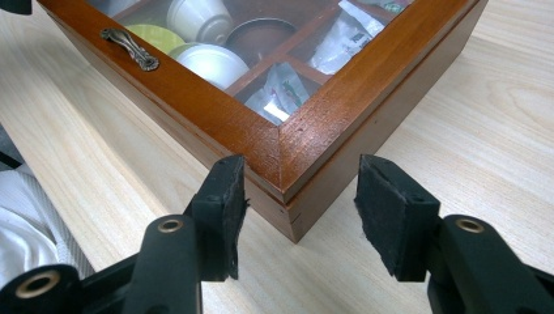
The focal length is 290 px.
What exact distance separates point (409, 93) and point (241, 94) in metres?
0.093

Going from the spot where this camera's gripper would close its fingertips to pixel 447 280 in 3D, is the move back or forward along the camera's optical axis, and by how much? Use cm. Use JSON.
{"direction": "back", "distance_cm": 4.9}

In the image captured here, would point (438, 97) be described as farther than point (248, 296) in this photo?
Yes

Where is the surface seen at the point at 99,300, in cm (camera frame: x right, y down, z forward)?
(-3.8, 3.1, 6.1)

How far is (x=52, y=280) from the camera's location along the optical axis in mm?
54

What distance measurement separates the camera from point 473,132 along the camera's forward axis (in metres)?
0.177

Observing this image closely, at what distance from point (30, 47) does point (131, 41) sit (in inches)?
8.93

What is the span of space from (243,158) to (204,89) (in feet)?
0.151

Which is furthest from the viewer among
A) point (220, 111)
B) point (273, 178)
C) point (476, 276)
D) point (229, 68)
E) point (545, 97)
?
point (545, 97)

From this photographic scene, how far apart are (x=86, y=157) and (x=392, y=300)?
21.6cm

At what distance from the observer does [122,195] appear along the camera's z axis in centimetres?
18.3

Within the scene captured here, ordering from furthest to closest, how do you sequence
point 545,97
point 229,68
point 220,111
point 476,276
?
1. point 545,97
2. point 229,68
3. point 220,111
4. point 476,276

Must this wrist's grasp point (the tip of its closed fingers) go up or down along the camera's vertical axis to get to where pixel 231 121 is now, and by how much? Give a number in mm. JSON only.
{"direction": "up", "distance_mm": 22}

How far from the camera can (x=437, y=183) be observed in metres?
0.162

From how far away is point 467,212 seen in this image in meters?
0.151

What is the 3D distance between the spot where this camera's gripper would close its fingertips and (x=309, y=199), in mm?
17

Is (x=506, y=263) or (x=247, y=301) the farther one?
(x=247, y=301)

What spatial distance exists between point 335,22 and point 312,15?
0.053 ft

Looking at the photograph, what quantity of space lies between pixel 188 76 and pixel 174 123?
28 millimetres

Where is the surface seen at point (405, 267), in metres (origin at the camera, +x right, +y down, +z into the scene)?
(0.034, 0.029, 0.073)

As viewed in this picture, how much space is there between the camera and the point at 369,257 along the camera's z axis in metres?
0.145

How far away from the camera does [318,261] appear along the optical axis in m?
0.146

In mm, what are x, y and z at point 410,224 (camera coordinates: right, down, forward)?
(33, 17, 69)

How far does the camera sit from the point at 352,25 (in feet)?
0.545

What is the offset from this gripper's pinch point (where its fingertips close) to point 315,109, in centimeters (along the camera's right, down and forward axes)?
(0.8, -2.7, 0.8)

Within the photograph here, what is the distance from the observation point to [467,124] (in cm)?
18.1

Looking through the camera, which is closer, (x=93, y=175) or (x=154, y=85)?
(x=154, y=85)
